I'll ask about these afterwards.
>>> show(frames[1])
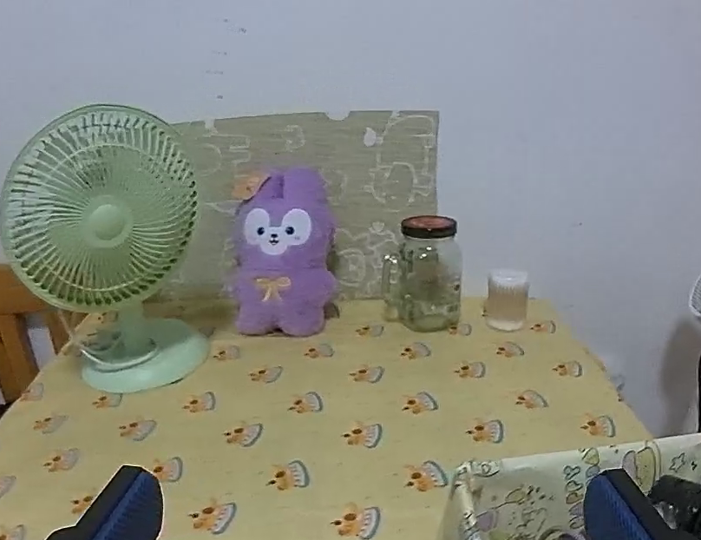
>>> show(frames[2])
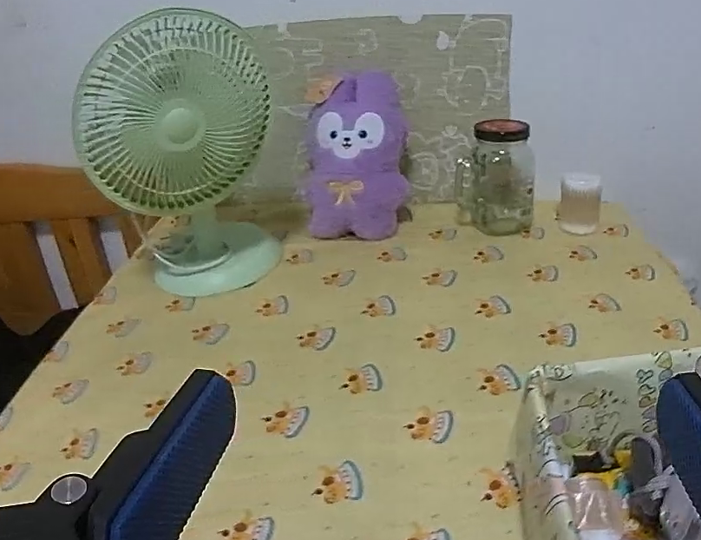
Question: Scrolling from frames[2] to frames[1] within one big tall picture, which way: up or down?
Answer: up

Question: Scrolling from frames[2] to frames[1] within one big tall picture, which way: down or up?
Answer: up

